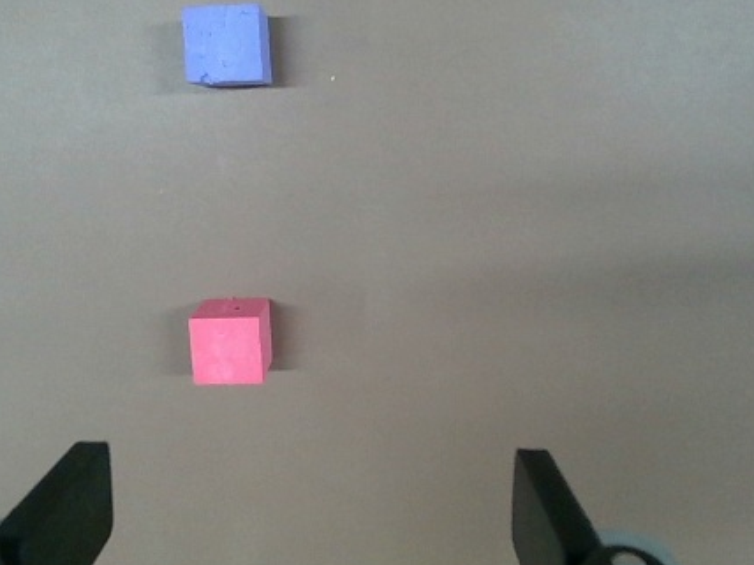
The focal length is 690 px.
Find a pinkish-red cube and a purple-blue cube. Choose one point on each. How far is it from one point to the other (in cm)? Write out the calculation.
Pinkish-red cube: at (229, 340), depth ≈ 57.5 cm
Purple-blue cube: at (224, 43), depth ≈ 53.3 cm
Gap in the image plane ≈ 23.9 cm
Depth gap = 57.5 − 53.3 = 4.2 cm
Straight-line distance = √(gap in the image plane² + depth gap²) = √(23.9² + 4.2²) = 24.3 cm
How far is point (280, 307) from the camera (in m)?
0.63
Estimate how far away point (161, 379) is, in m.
0.64
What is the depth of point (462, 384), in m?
0.64
